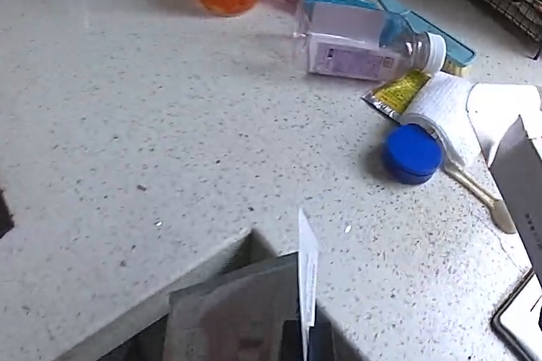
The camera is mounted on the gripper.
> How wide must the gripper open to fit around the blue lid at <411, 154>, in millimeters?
44 millimeters
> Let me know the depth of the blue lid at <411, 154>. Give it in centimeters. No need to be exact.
About 32 centimeters.
